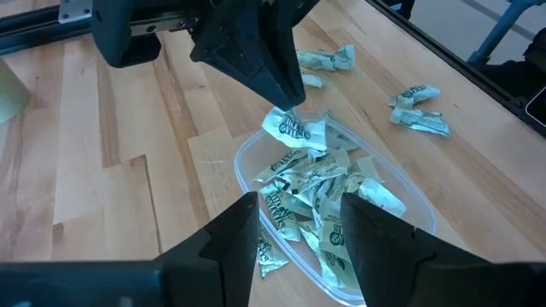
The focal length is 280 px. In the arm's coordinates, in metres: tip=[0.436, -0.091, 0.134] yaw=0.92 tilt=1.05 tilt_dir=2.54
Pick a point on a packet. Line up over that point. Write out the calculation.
Packet: at (374, 193)
Where the gripper would land: (302, 288)
Gap right in the picture ≈ 0.051 m
Gap up in the picture ≈ 0.047 m
Picture right, in the arm's axes = (cos(yaw), sin(yaw)) = (cos(0.92), sin(0.92)) = (0.606, 0.796)
Picture up, in the arm's axes = (-sin(yaw), cos(yaw)) = (-0.796, 0.606)
Move = gap right * picture right + gap up * picture up = 0.051 * (0.606, 0.796) + 0.047 * (-0.796, 0.606) = (-0.007, 0.069) m
Target = tip + move = (0.436, -0.091) + (-0.007, 0.069) = (0.429, -0.022) m
Length of the move = sqrt((-0.007)^2 + 0.069^2) = 0.069 m
Already lined up (within 0.02 m)? 0.069 >= 0.02, so no
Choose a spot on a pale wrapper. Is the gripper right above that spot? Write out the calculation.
Pale wrapper: at (421, 120)
Where the gripper would land: (302, 288)
Gap right in the picture ≈ 0.125 m
Gap up in the picture ≈ 0.146 m
Picture right, in the arm's axes = (cos(yaw), sin(yaw)) = (cos(0.92), sin(0.92)) = (0.606, 0.796)
Picture up, in the arm's axes = (-sin(yaw), cos(yaw)) = (-0.796, 0.606)
Move = gap right * picture right + gap up * picture up = 0.125 * (0.606, 0.796) + 0.146 * (-0.796, 0.606) = (-0.040, 0.188) m
Target = tip + move = (0.436, -0.091) + (-0.040, 0.188) = (0.396, 0.097) m
Length of the move = sqrt((-0.040)^2 + 0.188^2) = 0.192 m
Lined up (within 0.02 m)? 0.192 >= 0.02, so no
